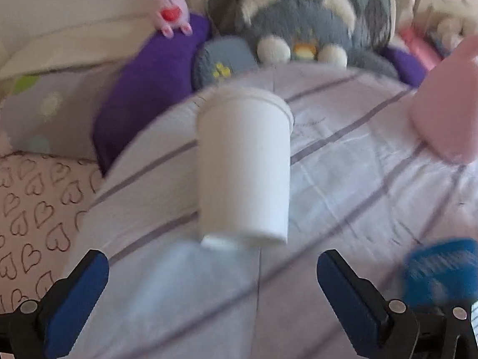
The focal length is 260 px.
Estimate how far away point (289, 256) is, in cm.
16.7
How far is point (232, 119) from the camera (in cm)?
15.7
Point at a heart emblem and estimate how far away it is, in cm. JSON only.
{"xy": [32, 255], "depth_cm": 59.7}
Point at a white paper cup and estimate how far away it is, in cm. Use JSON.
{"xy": [245, 127], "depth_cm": 15.3}
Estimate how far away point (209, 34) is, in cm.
75.0
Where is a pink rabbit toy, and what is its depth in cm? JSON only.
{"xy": [171, 10], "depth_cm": 59.9}
